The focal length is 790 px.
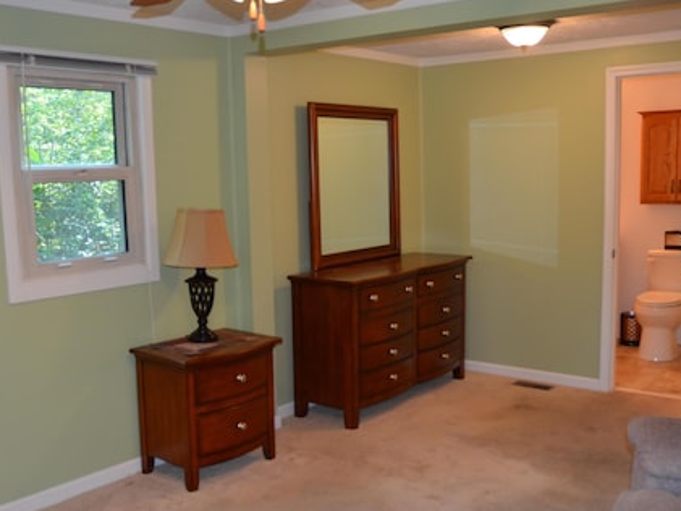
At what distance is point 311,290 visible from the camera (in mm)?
4588

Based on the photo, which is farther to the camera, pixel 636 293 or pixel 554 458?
pixel 636 293

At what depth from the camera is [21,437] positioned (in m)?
3.38

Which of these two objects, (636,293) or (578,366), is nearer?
(578,366)

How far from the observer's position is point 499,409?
4846mm

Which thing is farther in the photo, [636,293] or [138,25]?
[636,293]

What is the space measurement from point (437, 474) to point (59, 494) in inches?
70.3

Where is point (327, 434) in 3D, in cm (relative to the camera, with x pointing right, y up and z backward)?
(-7, -101, -440)

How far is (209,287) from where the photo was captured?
387 centimetres

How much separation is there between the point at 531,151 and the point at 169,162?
8.54 ft

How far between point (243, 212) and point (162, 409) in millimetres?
1177

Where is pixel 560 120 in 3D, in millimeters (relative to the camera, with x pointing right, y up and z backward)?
(1427, 876, -5283)

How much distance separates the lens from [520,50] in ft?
17.6

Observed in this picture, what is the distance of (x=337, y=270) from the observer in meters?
4.87

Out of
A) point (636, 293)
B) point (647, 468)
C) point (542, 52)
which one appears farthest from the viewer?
point (636, 293)

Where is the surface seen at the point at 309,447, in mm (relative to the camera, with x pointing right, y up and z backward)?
(-165, -1028, -4192)

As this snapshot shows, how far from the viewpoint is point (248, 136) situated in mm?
4227

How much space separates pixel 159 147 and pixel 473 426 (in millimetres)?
2332

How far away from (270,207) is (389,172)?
1.22 m

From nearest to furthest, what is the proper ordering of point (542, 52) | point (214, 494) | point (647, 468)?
point (647, 468), point (214, 494), point (542, 52)

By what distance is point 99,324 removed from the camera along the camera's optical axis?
3.69 metres

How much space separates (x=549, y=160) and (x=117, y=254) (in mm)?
2983

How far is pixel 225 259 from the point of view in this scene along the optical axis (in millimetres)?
3786
